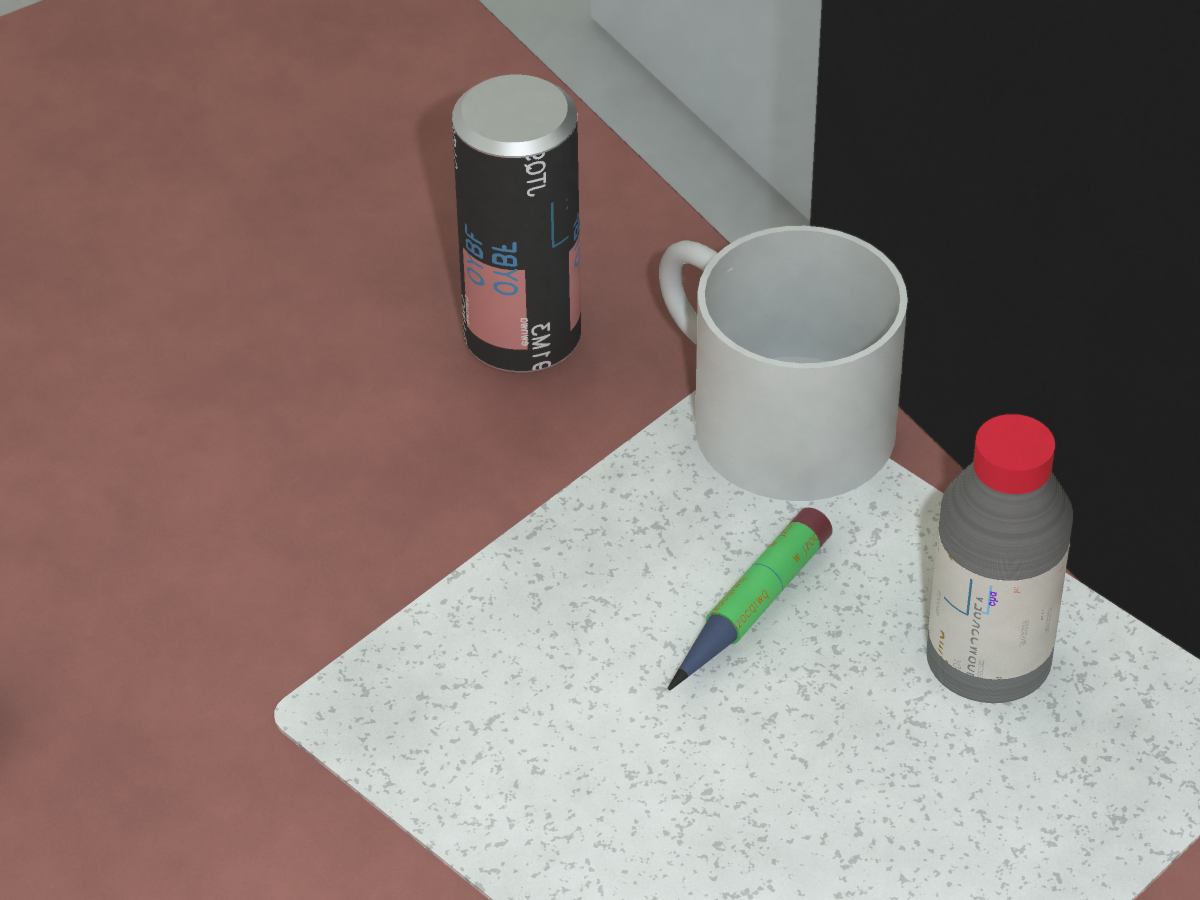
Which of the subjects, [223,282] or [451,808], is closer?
[451,808]

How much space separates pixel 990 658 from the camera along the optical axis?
124.5cm

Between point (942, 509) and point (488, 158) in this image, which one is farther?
point (488, 158)

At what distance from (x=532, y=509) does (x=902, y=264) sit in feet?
2.349

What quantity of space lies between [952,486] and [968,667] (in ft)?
0.263

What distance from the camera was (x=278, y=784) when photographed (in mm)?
1241

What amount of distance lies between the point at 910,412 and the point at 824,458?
0.764m

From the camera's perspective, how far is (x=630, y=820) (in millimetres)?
1224

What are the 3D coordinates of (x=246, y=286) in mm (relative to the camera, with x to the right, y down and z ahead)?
(-163, -75, 1444)

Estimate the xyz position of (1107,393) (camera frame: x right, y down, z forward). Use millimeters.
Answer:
(301, -34, 1862)

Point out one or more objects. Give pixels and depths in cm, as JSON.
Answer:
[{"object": "bottle", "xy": [1000, 565], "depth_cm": 120.5}, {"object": "mug", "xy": [794, 320], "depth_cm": 138.4}]

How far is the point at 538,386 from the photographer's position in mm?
1396

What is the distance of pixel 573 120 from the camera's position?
4.334ft

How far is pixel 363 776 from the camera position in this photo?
4.071 ft

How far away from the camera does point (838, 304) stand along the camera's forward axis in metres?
1.370

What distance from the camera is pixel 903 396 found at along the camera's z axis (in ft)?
6.825

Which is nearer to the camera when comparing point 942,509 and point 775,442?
point 942,509

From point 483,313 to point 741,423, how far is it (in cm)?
13.4
